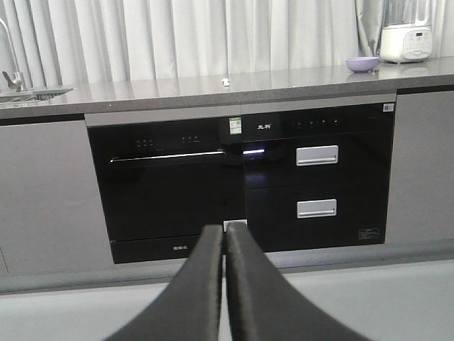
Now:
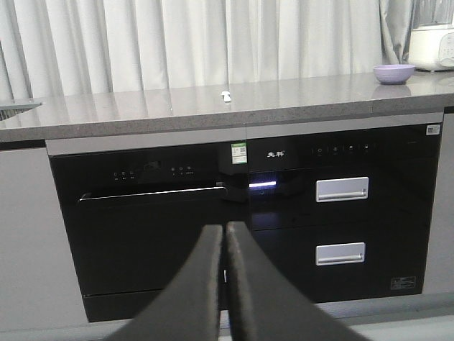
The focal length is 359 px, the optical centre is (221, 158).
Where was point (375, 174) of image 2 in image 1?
[343, 143]
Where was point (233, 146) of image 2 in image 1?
[230, 119]
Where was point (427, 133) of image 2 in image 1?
[384, 110]
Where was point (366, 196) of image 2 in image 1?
[336, 161]
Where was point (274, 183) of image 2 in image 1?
[263, 150]
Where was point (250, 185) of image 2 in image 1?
[244, 152]
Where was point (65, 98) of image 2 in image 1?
[90, 85]
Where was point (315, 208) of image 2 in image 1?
[296, 171]
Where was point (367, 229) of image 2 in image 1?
[338, 189]
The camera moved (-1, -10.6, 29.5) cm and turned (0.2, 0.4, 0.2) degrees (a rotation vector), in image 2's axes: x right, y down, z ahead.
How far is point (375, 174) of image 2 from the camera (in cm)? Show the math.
In image 1: (343, 143)
Lens distortion: small
Corrected for the turn = (343, 143) rotated by (-0.2, -0.4, -0.2) degrees = (340, 144)
Shift in x = 340 - 375 = -35 px
Pixels from centre = 340 - 221 = 119 px
Depth = (focal length × move right - pixels from centre × move ahead) / shift = (359 × (-1) - 119 × 29.5) / (-35) = (-359 - 3510.5) / (-35) = -3869.5 / (-35) = 110.6 cm
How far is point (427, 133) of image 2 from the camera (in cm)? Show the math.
In image 1: (384, 110)
Lens distortion: small
Corrected for the turn = (384, 110) rotated by (-0.2, -0.4, -0.2) degrees = (381, 111)
Shift in x = 381 - 427 = -46 px
Pixels from centre = 381 - 221 = 160 px
Depth = (focal length × move right - pixels from centre × move ahead) / shift = (359 × (-1) - 160 × 29.5) / (-46) = (-359 - 4720) / (-46) = -5079 / (-46) = 110.4 cm
